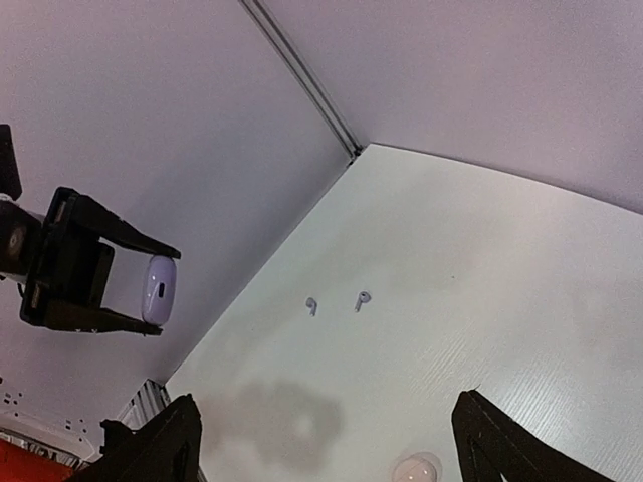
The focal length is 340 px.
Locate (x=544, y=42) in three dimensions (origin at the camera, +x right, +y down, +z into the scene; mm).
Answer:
(244, -217, 279)

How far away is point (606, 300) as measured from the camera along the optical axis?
0.30 metres

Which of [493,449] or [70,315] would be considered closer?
[493,449]

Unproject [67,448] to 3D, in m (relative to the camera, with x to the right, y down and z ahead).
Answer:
(-0.395, 0.323, 0.358)

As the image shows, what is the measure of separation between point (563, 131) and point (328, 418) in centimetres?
49.3

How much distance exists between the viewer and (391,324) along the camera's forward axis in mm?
457

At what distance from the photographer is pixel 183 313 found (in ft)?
2.26

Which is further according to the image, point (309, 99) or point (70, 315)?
point (309, 99)

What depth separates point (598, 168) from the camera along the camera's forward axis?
349 millimetres

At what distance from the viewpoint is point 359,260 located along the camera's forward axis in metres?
0.56

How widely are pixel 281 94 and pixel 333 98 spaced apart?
11.1 cm

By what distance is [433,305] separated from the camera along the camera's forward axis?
440 millimetres

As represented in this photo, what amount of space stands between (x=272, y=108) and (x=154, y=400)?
2.195 ft

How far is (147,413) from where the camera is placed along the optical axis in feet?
2.01

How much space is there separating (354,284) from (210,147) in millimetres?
370

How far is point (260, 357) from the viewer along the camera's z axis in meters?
0.55

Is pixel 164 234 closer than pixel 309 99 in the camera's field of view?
Yes
